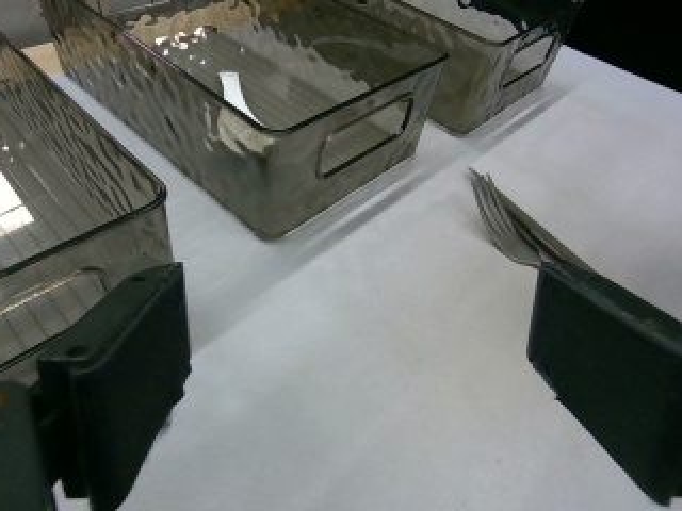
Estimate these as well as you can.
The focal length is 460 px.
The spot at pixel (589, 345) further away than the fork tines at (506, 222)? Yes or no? no
